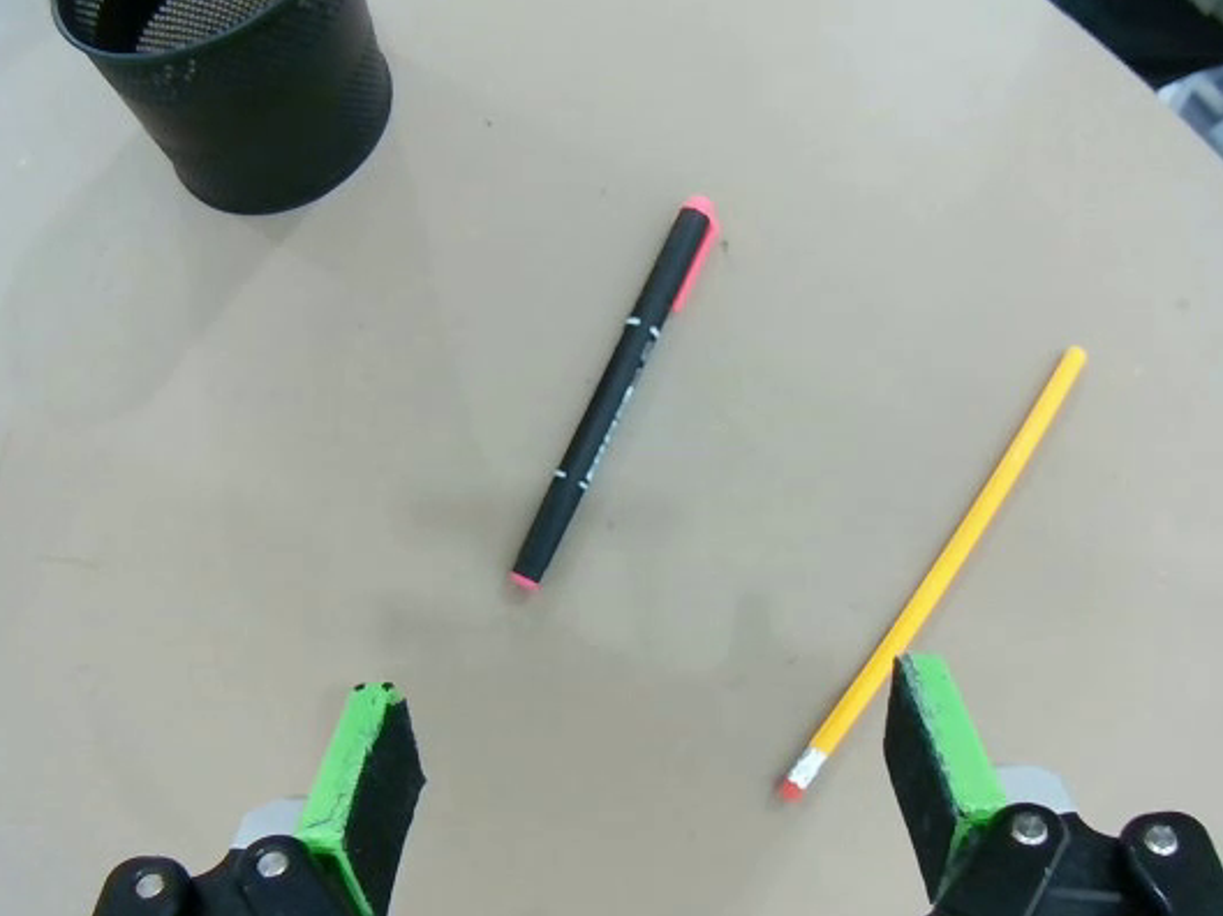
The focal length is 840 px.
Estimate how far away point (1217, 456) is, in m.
0.284
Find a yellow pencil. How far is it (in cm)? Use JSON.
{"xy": [1043, 415], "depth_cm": 26.8}
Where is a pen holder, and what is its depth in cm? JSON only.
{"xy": [232, 33], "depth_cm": 15.2}
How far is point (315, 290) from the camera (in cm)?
24.3
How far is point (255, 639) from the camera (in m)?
0.231
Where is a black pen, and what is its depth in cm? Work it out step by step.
Position in the image: (694, 230)
Edge pixels: (520, 587), (709, 200)
Span in pixels = √((709 - 520)² + (587 - 200)²) = 431 px
Actual span ≈ 13.2 cm
Distance = focal length · actual span / span in pixels = 840 · 13.2 / 431 = 25.7 cm
